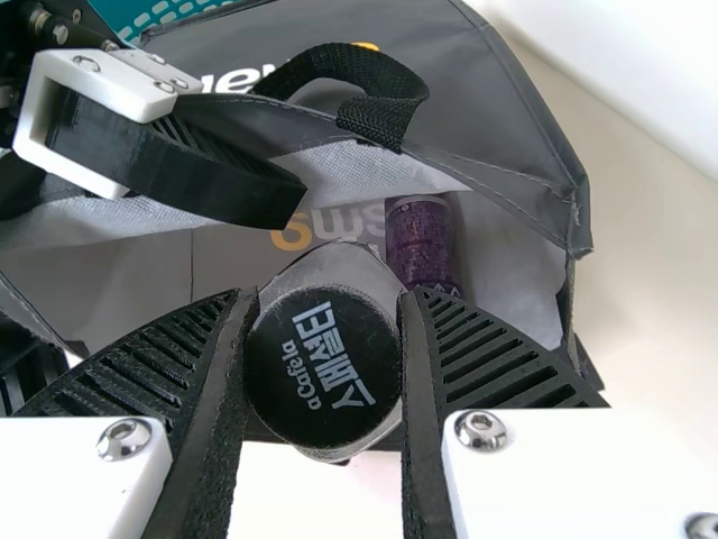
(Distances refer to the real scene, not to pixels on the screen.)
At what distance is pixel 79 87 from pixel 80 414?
11.4cm

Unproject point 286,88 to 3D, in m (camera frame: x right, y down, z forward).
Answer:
(-0.039, -0.096, 0.234)

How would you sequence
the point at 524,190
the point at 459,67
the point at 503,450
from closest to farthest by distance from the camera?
the point at 503,450, the point at 524,190, the point at 459,67

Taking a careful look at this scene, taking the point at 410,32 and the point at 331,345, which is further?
the point at 410,32

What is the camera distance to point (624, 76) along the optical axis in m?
0.379

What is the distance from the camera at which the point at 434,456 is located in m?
0.065

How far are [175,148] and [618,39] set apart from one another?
1.244 ft

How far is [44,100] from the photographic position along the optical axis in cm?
14.0

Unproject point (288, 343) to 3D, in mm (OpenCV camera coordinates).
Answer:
(-16, 17, 101)

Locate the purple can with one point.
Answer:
[421,241]

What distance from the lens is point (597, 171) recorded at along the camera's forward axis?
1.321 ft

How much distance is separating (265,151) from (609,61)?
350 millimetres

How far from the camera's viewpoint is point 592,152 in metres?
0.410

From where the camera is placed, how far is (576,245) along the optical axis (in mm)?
175

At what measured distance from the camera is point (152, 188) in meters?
0.154

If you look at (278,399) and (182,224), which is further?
(182,224)

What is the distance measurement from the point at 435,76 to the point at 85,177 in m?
0.187

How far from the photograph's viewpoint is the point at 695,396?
1.061 feet
